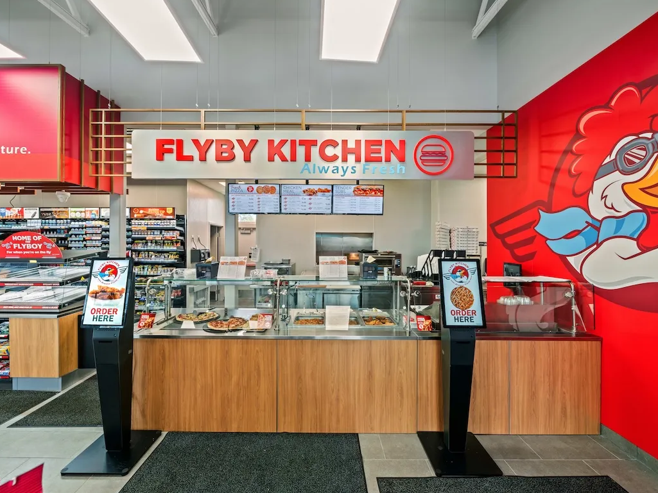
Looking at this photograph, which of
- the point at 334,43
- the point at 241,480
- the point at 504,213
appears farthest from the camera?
the point at 504,213

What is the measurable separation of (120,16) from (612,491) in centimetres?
536

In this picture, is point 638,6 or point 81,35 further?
point 81,35

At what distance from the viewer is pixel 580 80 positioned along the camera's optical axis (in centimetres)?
372

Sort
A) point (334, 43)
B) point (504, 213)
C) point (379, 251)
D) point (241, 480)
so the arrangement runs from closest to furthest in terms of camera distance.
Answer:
1. point (241, 480)
2. point (334, 43)
3. point (504, 213)
4. point (379, 251)

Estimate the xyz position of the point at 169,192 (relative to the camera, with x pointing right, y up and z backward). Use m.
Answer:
(-3.84, 1.31, -8.94)

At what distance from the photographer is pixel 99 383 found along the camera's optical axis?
3.07m

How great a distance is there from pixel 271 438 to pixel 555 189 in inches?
151

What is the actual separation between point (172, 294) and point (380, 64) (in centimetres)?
437

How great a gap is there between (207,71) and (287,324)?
13.4 feet

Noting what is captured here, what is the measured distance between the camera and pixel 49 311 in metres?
4.47

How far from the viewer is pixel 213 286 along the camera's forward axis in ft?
13.0

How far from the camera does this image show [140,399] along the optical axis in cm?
352

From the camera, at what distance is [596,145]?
3.49 meters

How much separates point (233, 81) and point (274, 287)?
3.57 metres

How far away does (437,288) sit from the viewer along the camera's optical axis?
6.35m

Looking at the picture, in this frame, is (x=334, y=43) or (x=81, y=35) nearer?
(x=334, y=43)

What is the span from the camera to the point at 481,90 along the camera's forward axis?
5.55 meters

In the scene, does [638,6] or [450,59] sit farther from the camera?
[450,59]

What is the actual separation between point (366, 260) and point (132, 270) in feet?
18.7

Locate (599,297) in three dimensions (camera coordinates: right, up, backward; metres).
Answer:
(2.50, -0.47, -3.52)

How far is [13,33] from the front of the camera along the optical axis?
541cm

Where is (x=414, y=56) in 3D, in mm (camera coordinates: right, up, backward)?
(1273, 2839, -5568)
